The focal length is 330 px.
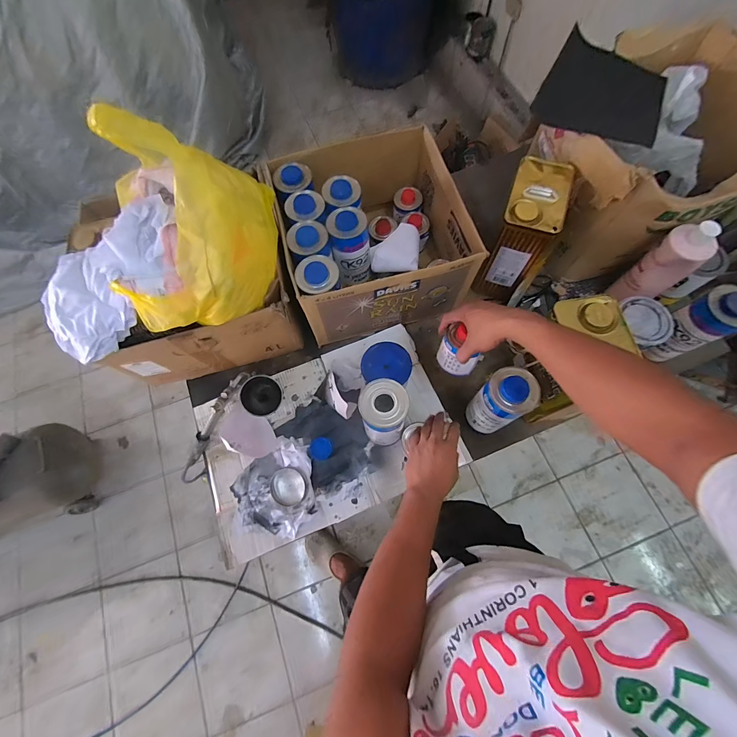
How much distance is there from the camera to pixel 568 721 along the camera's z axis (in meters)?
0.219

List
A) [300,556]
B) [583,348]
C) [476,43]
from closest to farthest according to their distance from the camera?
[583,348], [300,556], [476,43]

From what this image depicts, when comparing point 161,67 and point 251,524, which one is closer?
point 251,524

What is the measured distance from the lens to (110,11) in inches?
45.67

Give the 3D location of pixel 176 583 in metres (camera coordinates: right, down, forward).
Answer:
(-0.703, 0.789, 1.213)

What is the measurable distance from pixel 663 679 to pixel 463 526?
0.461 meters

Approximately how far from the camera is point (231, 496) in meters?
0.679

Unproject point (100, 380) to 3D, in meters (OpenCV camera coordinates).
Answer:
(-1.233, 0.057, 1.526)

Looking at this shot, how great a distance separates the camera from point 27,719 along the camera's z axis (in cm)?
109.4

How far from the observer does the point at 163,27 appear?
1237 mm

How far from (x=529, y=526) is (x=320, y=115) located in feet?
8.076

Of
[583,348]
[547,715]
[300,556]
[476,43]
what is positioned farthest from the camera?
[476,43]

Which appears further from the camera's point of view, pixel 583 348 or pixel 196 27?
pixel 196 27

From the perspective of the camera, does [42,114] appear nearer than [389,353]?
No

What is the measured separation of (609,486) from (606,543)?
0.693 ft

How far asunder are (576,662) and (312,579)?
3.847 ft

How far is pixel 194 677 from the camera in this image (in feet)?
3.738

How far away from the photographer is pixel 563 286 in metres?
0.814

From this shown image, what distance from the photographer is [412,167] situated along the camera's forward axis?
2.629 feet

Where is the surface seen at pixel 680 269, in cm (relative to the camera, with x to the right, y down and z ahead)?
(59.0, -18.8, 62.7)

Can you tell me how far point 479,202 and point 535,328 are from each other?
68.7 cm

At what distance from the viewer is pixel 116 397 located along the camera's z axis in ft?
5.086

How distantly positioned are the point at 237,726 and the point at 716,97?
82.52 inches
